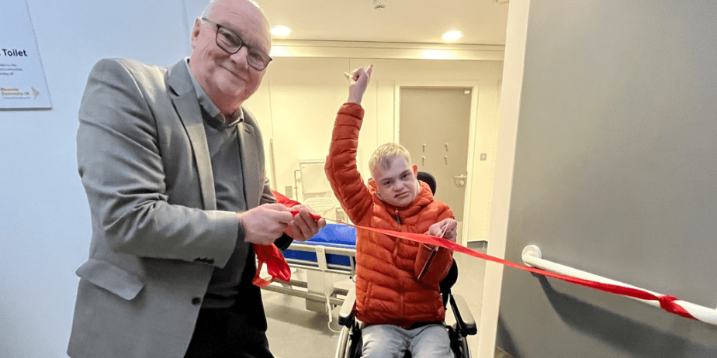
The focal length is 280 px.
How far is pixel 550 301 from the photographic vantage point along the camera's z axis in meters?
0.97

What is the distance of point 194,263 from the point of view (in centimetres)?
60

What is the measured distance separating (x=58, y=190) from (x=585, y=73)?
1822 mm

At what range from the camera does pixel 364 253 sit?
1.12m

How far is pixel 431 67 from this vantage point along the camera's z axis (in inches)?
131

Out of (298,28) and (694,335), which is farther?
(298,28)

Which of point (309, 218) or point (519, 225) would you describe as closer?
point (309, 218)

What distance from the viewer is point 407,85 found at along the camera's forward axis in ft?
11.0

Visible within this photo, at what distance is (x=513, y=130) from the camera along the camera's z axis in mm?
1035

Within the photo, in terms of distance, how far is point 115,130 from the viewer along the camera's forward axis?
0.50 meters

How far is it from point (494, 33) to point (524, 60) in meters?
2.11

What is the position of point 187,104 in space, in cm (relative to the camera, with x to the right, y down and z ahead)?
(-38, -16, 61)

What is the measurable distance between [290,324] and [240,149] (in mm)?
1978

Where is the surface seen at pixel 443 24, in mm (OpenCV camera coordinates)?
(727, -1324, 2371)

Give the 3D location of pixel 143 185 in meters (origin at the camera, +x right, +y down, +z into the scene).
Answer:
(-0.39, 0.01, 0.51)

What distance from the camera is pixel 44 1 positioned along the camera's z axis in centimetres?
89

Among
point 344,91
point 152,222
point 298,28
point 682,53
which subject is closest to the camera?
point 152,222

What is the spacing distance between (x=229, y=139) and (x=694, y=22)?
109 centimetres

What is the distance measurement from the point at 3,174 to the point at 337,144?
3.93 ft

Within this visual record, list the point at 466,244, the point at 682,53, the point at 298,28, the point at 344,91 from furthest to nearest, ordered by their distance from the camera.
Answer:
1. the point at 466,244
2. the point at 344,91
3. the point at 298,28
4. the point at 682,53

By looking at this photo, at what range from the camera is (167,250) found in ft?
1.75

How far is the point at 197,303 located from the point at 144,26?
947 mm

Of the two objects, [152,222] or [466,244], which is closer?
[152,222]
